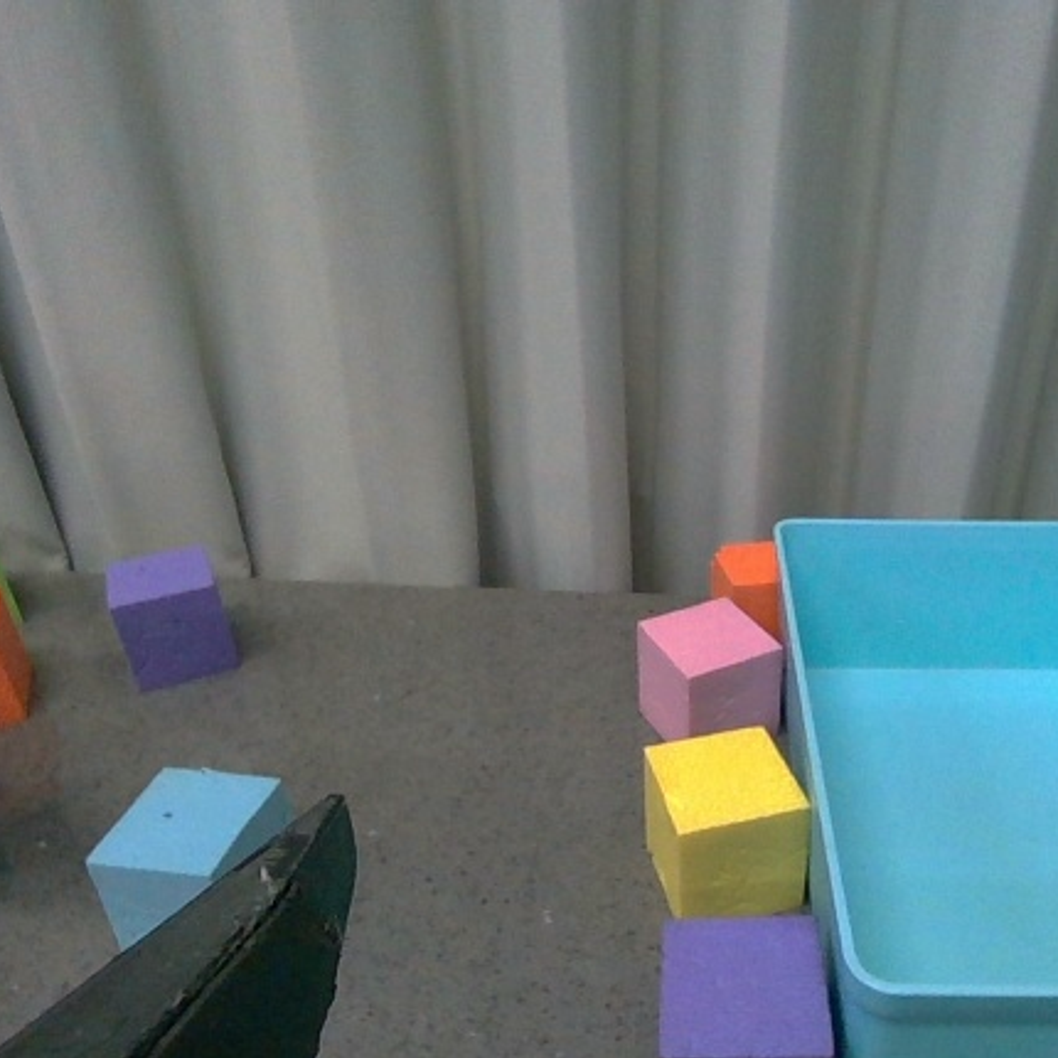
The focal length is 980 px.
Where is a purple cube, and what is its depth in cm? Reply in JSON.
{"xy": [744, 997], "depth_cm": 33.6}
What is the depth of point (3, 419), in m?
0.667
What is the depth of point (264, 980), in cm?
8.0
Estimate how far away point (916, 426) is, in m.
0.658
